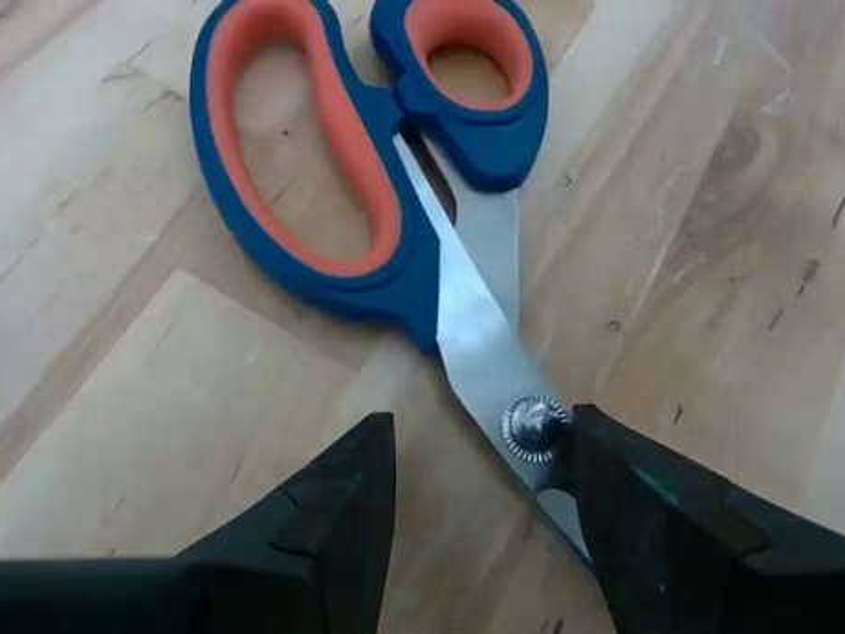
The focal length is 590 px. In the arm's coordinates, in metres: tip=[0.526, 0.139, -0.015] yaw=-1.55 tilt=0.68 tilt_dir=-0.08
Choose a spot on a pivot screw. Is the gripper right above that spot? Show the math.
Pivot screw: at (532, 426)
Spot straight below the gripper: (479, 432)
Error right in the picture ~ 0.003 m
Error up in the picture ~ -0.003 m
Picture right, in the arm's axes = (cos(yaw), sin(yaw)) = (cos(-1.55), sin(-1.55)) = (0.021, -1.000)
Picture up, in the arm's axes = (-sin(yaw), cos(yaw)) = (1.000, 0.021)
Move = error right * picture right + error up * picture up = 0.003 * (0.021, -1.000) + (-0.003) * (1.000, 0.021) = (-0.003, -0.003) m
Target = tip + move = (0.526, 0.139) + (-0.003, -0.003) = (0.523, 0.136) m
Distance to move = sqrt((-0.003)**2 + (-0.003)**2) = 0.004 m
Lined up (within 0.02 m)? 0.004 < 0.02, so yes
